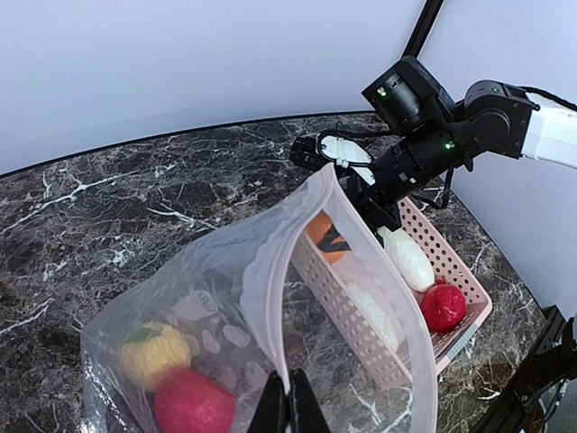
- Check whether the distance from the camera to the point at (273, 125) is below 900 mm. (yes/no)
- Yes.
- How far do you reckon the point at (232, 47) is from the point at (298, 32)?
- 145 mm.
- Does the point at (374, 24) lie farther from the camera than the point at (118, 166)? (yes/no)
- Yes.
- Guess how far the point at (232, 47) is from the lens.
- 519 mm.
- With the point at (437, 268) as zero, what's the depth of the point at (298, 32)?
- 103 mm.
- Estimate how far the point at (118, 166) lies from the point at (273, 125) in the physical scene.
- 337 mm.
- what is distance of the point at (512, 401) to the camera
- 354 mm.
